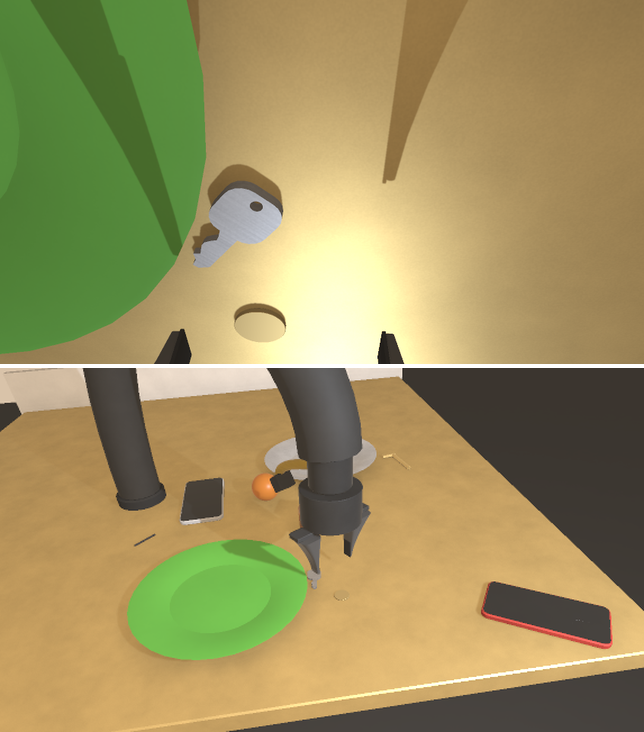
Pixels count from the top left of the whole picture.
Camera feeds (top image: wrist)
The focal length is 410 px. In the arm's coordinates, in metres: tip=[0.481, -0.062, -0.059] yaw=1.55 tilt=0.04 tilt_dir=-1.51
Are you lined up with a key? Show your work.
Key: at (238, 220)
Going straight down, the gripper lands at: (293, 267)
Offset right in the picture ≈ -0.017 m
Offset up in the picture ≈ 0.025 m
Picture right, in the arm's axes = (cos(yaw), sin(yaw)) = (cos(1.55), sin(1.55)) = (0.021, 1.000)
Picture up, in the arm's axes = (-sin(yaw), cos(yaw)) = (-1.000, 0.021)
Move = offset right · picture right + offset up · picture up = -0.017 · (0.021, 1.000) + 0.025 · (-1.000, 0.021) = (-0.025, -0.016) m
Target = tip + move = (0.481, -0.062) + (-0.025, -0.016) = (0.456, -0.078) m
Length of the move = √((-0.025)² + (-0.016)²) = 0.030 m
Lined up (within 0.02 m)? 0.030 ≥ 0.02, so no
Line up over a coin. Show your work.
Coin: at (260, 324)
Going straight down, the gripper lands at: (293, 267)
Offset right in the picture ≈ -0.013 m
Offset up in the picture ≈ -0.032 m
Picture right, in the arm's axes = (cos(yaw), sin(yaw)) = (cos(1.55), sin(1.55)) = (0.021, 1.000)
Picture up, in the arm's axes = (-sin(yaw), cos(yaw)) = (-1.000, 0.021)
Move = offset right · picture right + offset up · picture up = -0.013 · (0.021, 1.000) + (-0.032) · (-1.000, 0.021) = (0.032, -0.014) m
Target = tip + move = (0.481, -0.062) + (0.032, -0.014) = (0.513, -0.076) m
Length of the move = √(0.032² + (-0.014)²) = 0.035 m
Lined up to begin with (within 0.02 m)? 0.035 ≥ 0.02, so no
